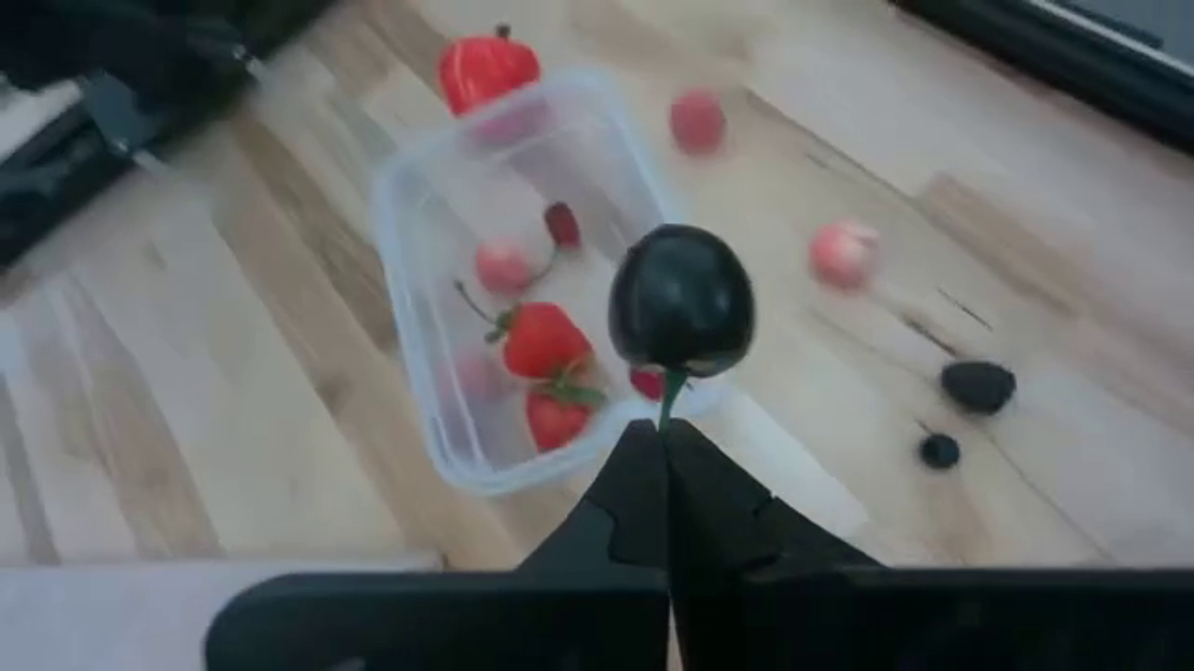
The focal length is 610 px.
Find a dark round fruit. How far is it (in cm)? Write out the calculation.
Pixel: (681, 299)
Edges: (617, 351), (749, 281)
Size in the image = √((749 - 617)² + (351 - 281)²) = 149 px
True size ≈ 2.5 cm
Distance from the camera = focal length · true size / size in the image = 610 · 2.5 / 149 = 10.2 cm
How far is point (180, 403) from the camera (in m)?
0.372
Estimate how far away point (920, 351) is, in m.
0.281
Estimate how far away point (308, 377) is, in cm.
35.6
